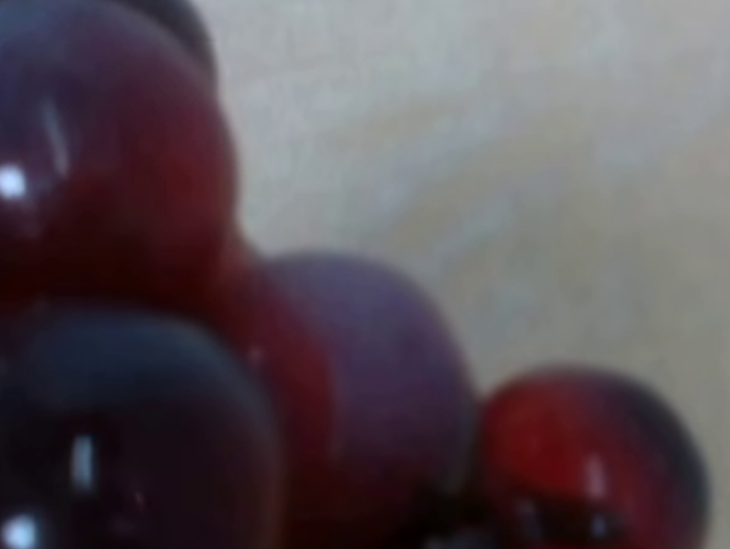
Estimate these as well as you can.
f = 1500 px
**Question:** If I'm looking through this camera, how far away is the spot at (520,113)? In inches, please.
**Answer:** 12.1

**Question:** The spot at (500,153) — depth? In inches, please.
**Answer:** 11.9

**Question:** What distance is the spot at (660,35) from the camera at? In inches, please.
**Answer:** 12.4

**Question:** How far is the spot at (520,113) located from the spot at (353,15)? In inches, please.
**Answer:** 1.6

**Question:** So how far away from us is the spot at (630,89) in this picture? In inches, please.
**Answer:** 12.2

